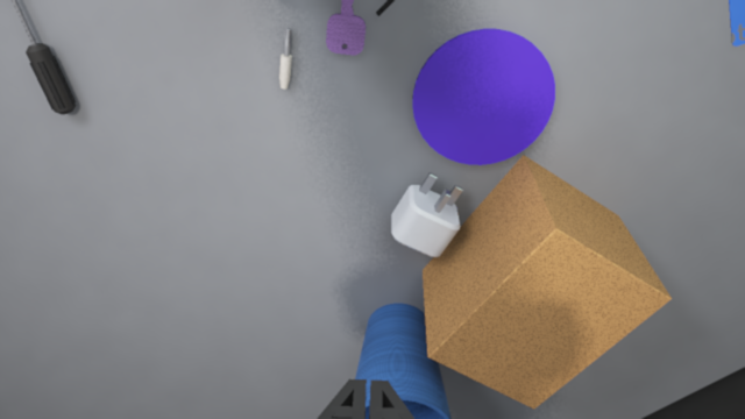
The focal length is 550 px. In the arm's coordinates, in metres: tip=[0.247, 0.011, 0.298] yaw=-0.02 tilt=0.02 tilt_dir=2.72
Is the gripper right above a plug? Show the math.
Plug: pixel (285, 61)
Going straight down, the gripper lands at: (385, 73)
Offset right in the picture ≈ -0.067 m
Offset up in the picture ≈ 0.008 m
Picture right, in the arm's axes = (cos(yaw), sin(yaw)) = (cos(-0.02), sin(-0.02)) = (1.000, -0.020)
Picture up, in the arm's axes = (-sin(yaw), cos(yaw)) = (0.020, 1.000)
Move = offset right · picture right + offset up · picture up = -0.067 · (1.000, -0.020) + 0.008 · (0.020, 1.000) = (-0.067, 0.009) m
Goal = tip + move = (0.247, 0.011) + (-0.067, 0.009) = (0.180, 0.020) m
Length of the move = √((-0.067)² + 0.009²) = 0.068 m
Lined up (within 0.02 m)? 0.068 ≥ 0.02, so no
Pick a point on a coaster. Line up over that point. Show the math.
Coaster: pixel (483, 97)
Going straight down, the gripper lands at: (385, 73)
Offset right in the picture ≈ 0.068 m
Offset up in the picture ≈ -0.013 m
Picture right, in the arm's axes = (cos(yaw), sin(yaw)) = (cos(-0.02), sin(-0.02)) = (1.000, -0.020)
Picture up, in the arm's axes = (-sin(yaw), cos(yaw)) = (0.020, 1.000)
Move = offset right · picture right + offset up · picture up = 0.068 · (1.000, -0.020) + (-0.013) · (0.020, 1.000) = (0.068, -0.014) m
Goal = tip + move = (0.247, 0.011) + (0.068, -0.014) = (0.315, -0.003) m
Length of the move = √(0.068² + (-0.014)²) = 0.069 m
Lined up before moving (within 0.02 m)? 0.069 ≥ 0.02, so no
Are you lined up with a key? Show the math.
Key: pixel (346, 30)
Going straight down, the gripper lands at: (385, 73)
Offset right in the picture ≈ -0.027 m
Offset up in the picture ≈ 0.028 m
Picture right, in the arm's axes = (cos(yaw), sin(yaw)) = (cos(-0.02), sin(-0.02)) = (1.000, -0.020)
Picture up, in the arm's axes = (-sin(yaw), cos(yaw)) = (0.020, 1.000)
Move = offset right · picture right + offset up · picture up = -0.027 · (1.000, -0.020) + 0.028 · (0.020, 1.000) = (-0.026, 0.029) m
Goal = tip + move = (0.247, 0.011) + (-0.026, 0.029) = (0.221, 0.040) m
Length of the move = √((-0.026)² + 0.029²) = 0.039 m
Lined up (within 0.02 m)? 0.039 ≥ 0.02, so no
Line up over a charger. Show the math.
Charger: pixel (426, 218)
Going straight down, the gripper lands at: (385, 73)
Offset right in the picture ≈ 0.034 m
Offset up in the picture ≈ -0.089 m
Picture right, in the arm's axes = (cos(yaw), sin(yaw)) = (cos(-0.02), sin(-0.02)) = (1.000, -0.020)
Picture up, in the arm's axes = (-sin(yaw), cos(yaw)) = (0.020, 1.000)
Move = offset right · picture right + offset up · picture up = 0.034 · (1.000, -0.020) + (-0.089) · (0.020, 1.000) = (0.032, -0.090) m
Goal = tip + move = (0.247, 0.011) + (0.032, -0.090) = (0.279, -0.079) m
Length of the move = √(0.032² + (-0.090)²) = 0.096 m
Lined up before moving (within 0.02 m)? 0.096 ≥ 0.02, so no
